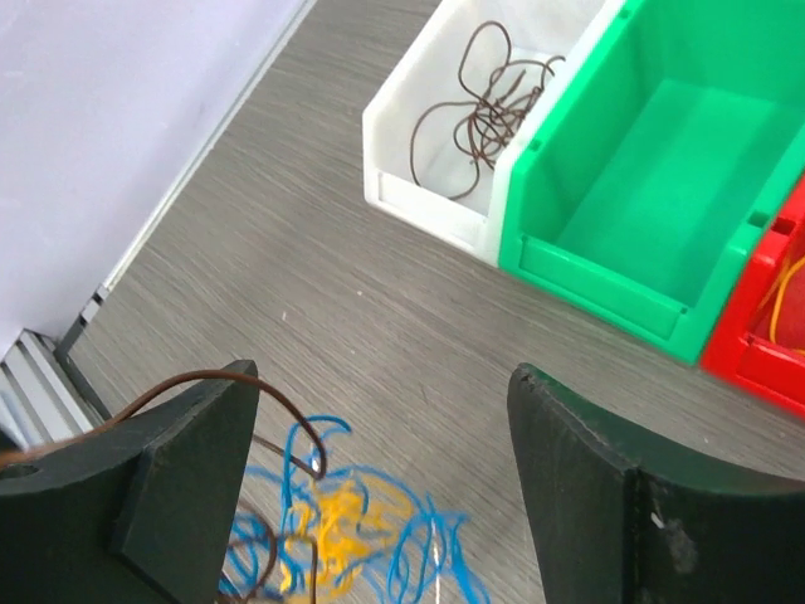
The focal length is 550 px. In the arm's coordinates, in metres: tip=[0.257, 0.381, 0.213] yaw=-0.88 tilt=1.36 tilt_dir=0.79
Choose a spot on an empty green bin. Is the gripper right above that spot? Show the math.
Empty green bin: at (693, 164)
Going straight down, the gripper lands at: (540, 478)
Offset right in the picture ~ 0.117 m
Offset up in the picture ~ 0.172 m
Picture right, in the arm's axes = (cos(yaw), sin(yaw)) = (cos(-0.88), sin(-0.88)) = (0.637, -0.771)
Picture up, in the arm's axes = (-sin(yaw), cos(yaw)) = (0.771, 0.637)
Move = offset right * picture right + offset up * picture up = 0.117 * (0.637, -0.771) + 0.172 * (0.771, 0.637) = (0.207, 0.019) m
Target = tip + move = (0.257, 0.381) + (0.207, 0.019) = (0.464, 0.400) m
Distance to move = sqrt(0.207**2 + 0.019**2) = 0.208 m
Lined up (within 0.02 m)? 0.208 >= 0.02, so no
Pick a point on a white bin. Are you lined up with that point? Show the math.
White bin: at (404, 176)
Going straight down, the gripper lands at: (540, 478)
Offset right in the picture ~ -0.063 m
Offset up in the picture ~ 0.213 m
Picture right, in the arm's axes = (cos(yaw), sin(yaw)) = (cos(-0.88), sin(-0.88)) = (0.637, -0.771)
Picture up, in the arm's axes = (-sin(yaw), cos(yaw)) = (0.771, 0.637)
Move = offset right * picture right + offset up * picture up = -0.063 * (0.637, -0.771) + 0.213 * (0.771, 0.637) = (0.124, 0.184) m
Target = tip + move = (0.257, 0.381) + (0.124, 0.184) = (0.381, 0.565) m
Distance to move = sqrt(0.124**2 + 0.184**2) = 0.222 m
Lined up (within 0.02 m)? 0.222 >= 0.02, so no
